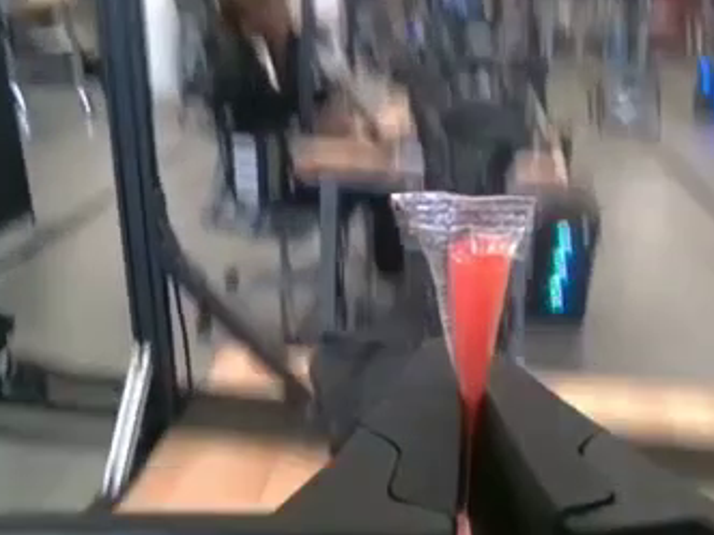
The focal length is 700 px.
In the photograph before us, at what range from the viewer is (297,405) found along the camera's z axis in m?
0.889

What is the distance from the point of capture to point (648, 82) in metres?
4.214

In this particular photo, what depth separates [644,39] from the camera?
161.93 inches

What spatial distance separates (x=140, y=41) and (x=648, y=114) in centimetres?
423.4

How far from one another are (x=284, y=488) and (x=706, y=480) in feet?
1.566

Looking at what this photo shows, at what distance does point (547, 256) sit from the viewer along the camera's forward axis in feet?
8.408

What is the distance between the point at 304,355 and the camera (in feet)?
3.106

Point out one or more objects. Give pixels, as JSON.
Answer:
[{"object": "straw", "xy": [472, 323]}]

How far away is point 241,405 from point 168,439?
0.319 ft

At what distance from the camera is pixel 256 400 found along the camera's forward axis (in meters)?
0.906

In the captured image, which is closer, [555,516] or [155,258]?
[555,516]

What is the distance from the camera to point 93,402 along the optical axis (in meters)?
0.892

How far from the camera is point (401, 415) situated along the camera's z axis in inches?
3.08

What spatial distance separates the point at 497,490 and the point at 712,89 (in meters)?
4.808

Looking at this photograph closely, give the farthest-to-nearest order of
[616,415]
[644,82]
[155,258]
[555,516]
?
[644,82]
[616,415]
[155,258]
[555,516]

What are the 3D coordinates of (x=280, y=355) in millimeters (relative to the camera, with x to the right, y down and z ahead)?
(-94, 109, 871)

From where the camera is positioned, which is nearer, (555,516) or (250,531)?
(250,531)

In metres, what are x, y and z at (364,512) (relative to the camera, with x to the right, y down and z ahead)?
(0.001, 0.021, 0.059)
